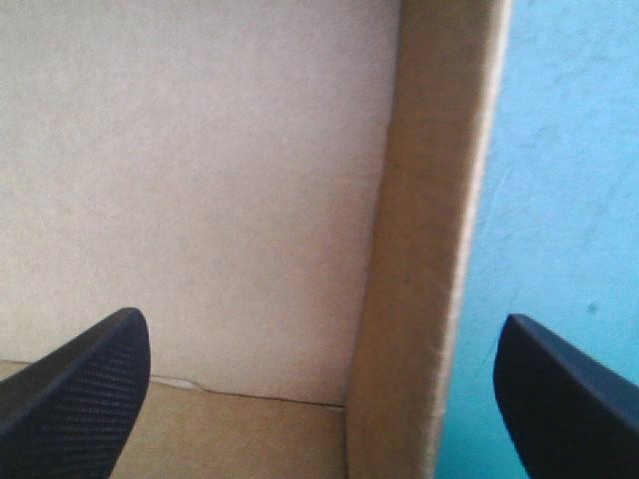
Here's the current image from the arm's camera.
Input: the depth at the spot at (x=484, y=265)? Reply in plain English.
Output: Approximately 20.4cm.
Input: how far away is the spot at (x=266, y=248) from the camera in this shot
Reply in plain English.
Output: Depth: 20.8cm.
Input: How far back from the lens is the spot at (x=105, y=272)? Reply in plain English.
Output: Close to 21.3cm.
Input: The spot at (x=266, y=248) from the spot at (x=105, y=272), distance? Reply in plain English.
Output: Just about 7.0cm.
Input: How far is the spot at (x=77, y=75) from where the picture was taken? Reply in plain English.
Output: Close to 20.0cm.
Input: What depth does the camera see the spot at (x=593, y=288) at? Reply in plain English.
Output: Its depth is about 20.3cm.
Input: is the spot at (x=51, y=302) further away than 11cm from cam
Reply YES or NO.
Output: YES
